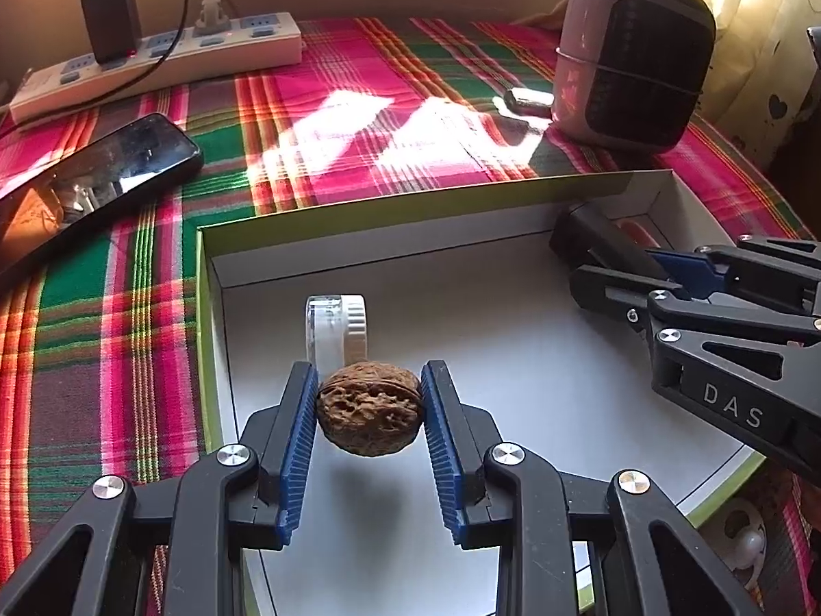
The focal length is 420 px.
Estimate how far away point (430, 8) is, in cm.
43.4
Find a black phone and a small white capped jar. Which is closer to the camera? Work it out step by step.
Black phone: pixel (74, 202), depth ≈ 18.0 cm
Small white capped jar: pixel (334, 332), depth ≈ 12.6 cm
Depths: 12.6 < 18.0
Answer: small white capped jar
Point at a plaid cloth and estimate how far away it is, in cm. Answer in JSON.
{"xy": [26, 349], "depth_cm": 13.8}
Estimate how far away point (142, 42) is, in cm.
29.3
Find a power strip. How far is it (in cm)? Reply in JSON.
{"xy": [168, 70], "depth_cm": 27.4}
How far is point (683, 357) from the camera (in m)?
0.088
